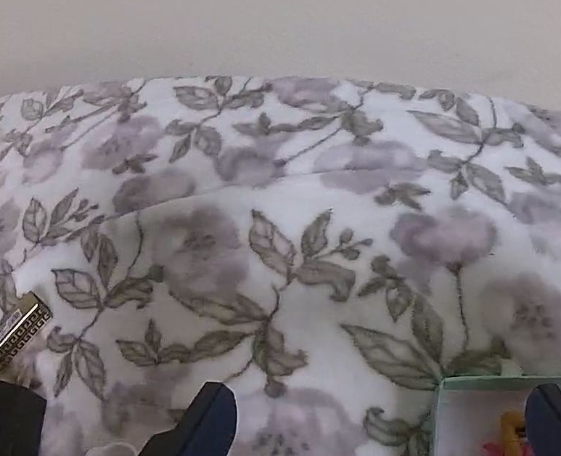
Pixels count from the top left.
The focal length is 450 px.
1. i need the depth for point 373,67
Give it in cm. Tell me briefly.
From the viewpoint of this photo, point 373,67 is 37.3 cm away.
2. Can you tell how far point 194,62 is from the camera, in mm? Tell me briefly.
Along the camera's viewing axis, point 194,62 is 411 mm out.
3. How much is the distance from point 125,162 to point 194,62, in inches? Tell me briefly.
Straight-line distance, point 125,162 to point 194,62: 5.0 in.
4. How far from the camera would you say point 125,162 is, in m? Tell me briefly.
Looking through the camera, point 125,162 is about 0.355 m away.
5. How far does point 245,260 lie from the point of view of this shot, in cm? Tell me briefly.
The depth of point 245,260 is 28.1 cm.
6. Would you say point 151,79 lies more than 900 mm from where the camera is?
nope
